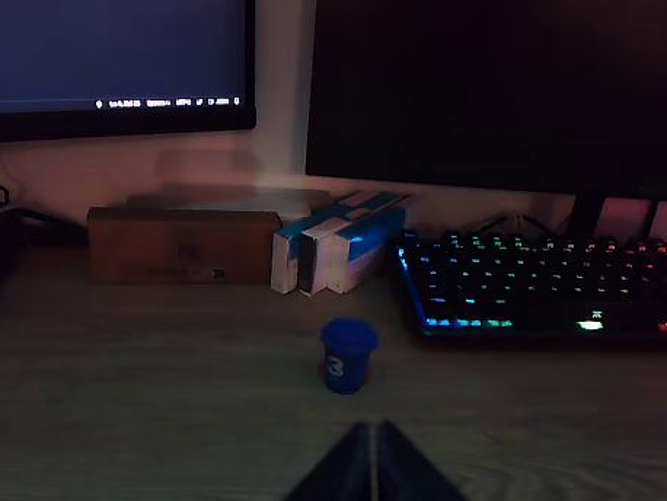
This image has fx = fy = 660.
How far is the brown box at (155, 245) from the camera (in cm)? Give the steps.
Actual span ≈ 13.3 cm
Edge pixels: (91, 244), (270, 248)
Apparent span = √((270 - 91)² + (248 - 244)²) = 179 px
Distance = focal length × actual span / apparent span = 660 × 13.3 / 179 = 49.0 cm
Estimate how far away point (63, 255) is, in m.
0.504
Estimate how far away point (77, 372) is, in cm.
39.2
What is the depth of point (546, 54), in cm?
45.7
